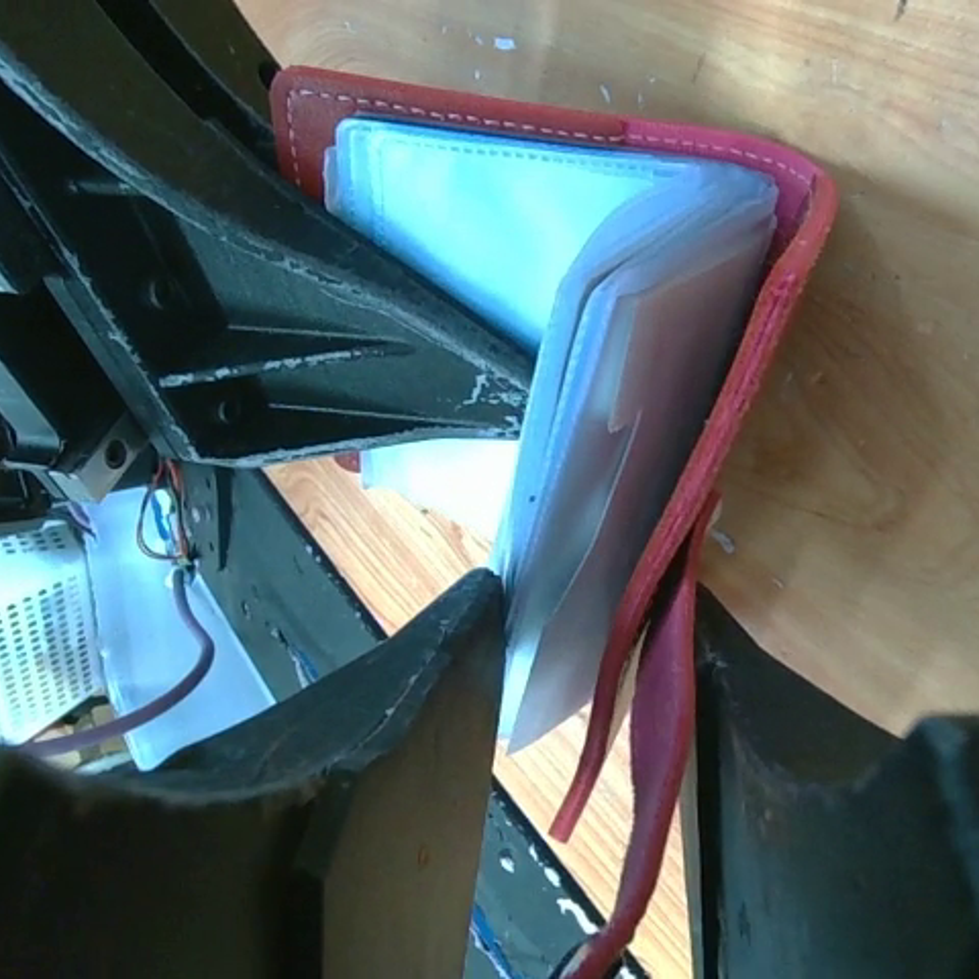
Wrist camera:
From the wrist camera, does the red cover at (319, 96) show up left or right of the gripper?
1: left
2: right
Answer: 1
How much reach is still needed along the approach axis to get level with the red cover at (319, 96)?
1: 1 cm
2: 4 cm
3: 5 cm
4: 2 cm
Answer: 3
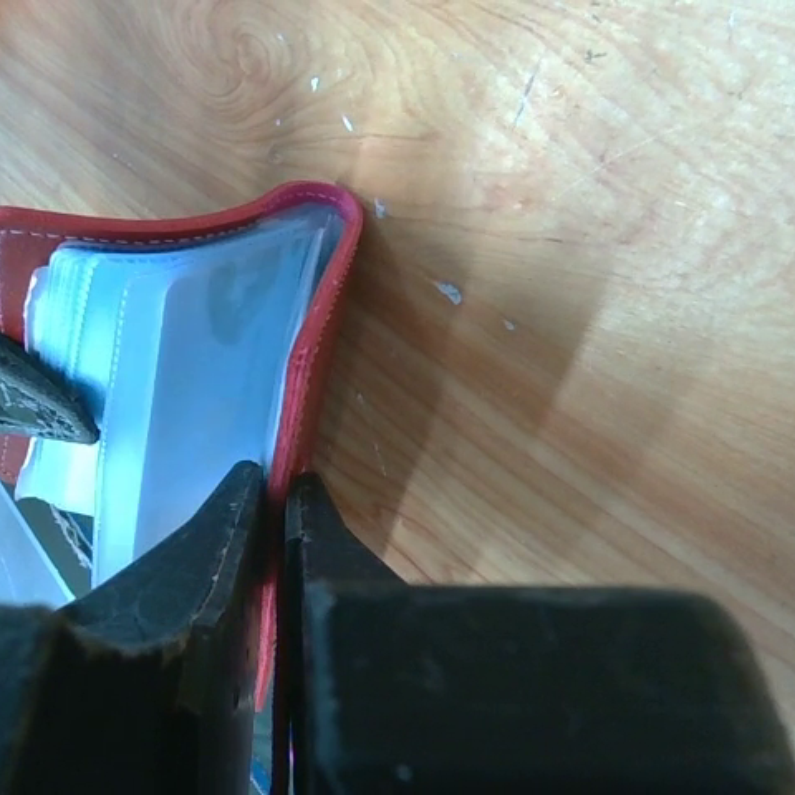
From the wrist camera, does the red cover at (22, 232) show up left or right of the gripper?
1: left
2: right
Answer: 1
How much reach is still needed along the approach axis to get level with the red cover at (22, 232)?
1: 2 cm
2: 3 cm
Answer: 2
